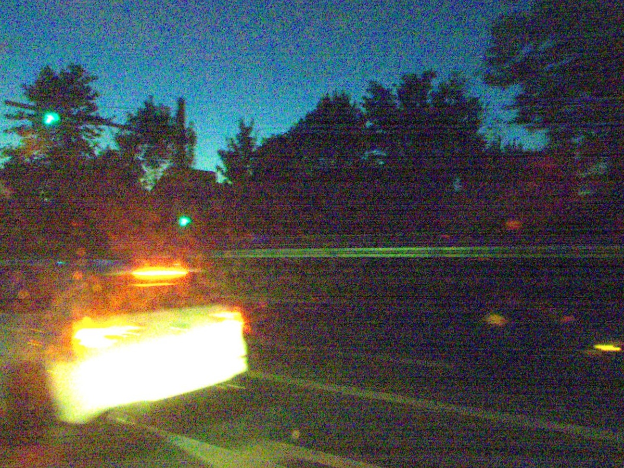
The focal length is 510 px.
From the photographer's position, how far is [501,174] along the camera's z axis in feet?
118

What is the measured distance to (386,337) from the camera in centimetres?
917

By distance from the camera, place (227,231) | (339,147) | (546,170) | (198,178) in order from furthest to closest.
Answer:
1. (339,147)
2. (227,231)
3. (198,178)
4. (546,170)

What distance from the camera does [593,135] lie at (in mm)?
15246

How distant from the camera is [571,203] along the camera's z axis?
52.0 feet

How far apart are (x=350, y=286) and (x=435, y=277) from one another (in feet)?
8.91

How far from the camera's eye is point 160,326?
429 centimetres

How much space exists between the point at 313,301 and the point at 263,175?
12.5m

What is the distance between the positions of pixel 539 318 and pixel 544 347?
3.73 m

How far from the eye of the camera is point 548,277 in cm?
1291

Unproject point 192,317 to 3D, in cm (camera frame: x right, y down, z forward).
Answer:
(-101, 69, 454)

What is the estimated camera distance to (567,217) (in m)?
15.7

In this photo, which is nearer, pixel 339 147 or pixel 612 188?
pixel 612 188

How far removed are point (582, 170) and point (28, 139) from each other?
32464 millimetres

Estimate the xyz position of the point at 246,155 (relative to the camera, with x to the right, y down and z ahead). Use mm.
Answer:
(-3250, -3884, 27027)

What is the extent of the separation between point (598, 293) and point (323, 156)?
3781 cm

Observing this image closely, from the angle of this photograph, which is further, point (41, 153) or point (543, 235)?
point (41, 153)

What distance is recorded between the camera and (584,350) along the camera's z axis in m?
7.79

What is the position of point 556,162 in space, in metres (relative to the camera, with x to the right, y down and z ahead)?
(8.12, -2.29, 16.24)

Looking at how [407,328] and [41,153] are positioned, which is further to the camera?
[41,153]

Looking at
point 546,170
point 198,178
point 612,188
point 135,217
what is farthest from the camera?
point 135,217

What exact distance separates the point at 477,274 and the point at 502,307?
6.25 ft

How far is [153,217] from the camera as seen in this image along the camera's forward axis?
28.2 meters
